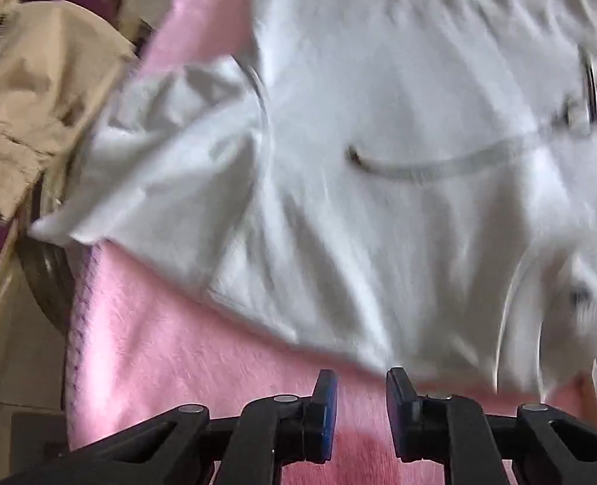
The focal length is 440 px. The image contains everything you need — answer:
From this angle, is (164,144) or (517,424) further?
(164,144)

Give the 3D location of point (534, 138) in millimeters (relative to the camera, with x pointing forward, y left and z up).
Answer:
(236, -142, 67)

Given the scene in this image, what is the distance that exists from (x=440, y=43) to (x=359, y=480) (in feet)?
0.969

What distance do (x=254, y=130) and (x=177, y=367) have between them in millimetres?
131

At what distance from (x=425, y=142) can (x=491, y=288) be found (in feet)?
0.316

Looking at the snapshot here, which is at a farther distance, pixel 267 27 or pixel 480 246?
pixel 267 27

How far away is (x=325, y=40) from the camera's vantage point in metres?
0.302

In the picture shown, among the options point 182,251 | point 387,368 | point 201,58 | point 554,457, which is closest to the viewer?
point 554,457

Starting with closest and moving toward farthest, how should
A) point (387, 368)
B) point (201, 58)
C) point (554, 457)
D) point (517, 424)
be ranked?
point (554, 457)
point (517, 424)
point (387, 368)
point (201, 58)

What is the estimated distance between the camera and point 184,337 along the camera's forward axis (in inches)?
7.55

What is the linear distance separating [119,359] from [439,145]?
0.661 feet

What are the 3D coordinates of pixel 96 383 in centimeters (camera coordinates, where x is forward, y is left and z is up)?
(17.8, 9.4, -6.1)

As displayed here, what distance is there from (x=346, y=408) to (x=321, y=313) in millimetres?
43

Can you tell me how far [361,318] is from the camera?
186 mm

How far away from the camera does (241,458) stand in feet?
0.242

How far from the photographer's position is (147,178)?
220 mm

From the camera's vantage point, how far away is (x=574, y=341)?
0.523 ft

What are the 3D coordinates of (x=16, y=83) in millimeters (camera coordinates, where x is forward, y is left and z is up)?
(226, 185, 104)

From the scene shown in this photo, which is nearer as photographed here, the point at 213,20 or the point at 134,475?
the point at 134,475

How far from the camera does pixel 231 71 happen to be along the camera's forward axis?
0.272m

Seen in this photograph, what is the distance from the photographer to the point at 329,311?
7.45 inches

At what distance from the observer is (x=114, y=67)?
0.264 metres

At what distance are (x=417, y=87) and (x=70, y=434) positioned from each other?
275mm
